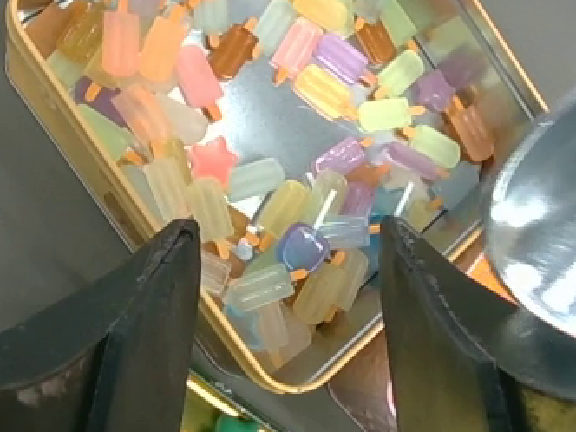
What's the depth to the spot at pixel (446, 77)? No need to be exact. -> Around 35 cm.
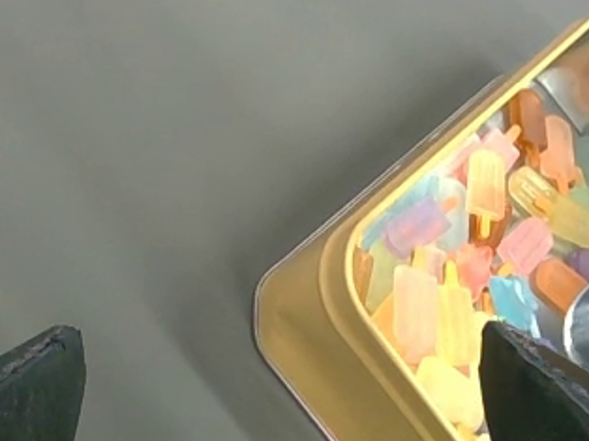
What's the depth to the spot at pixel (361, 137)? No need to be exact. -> Around 27 cm.
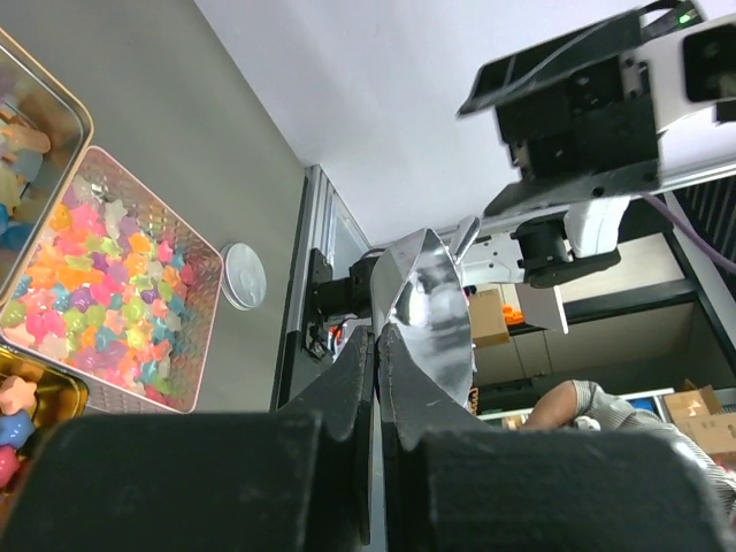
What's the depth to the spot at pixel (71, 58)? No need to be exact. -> Around 40 cm.
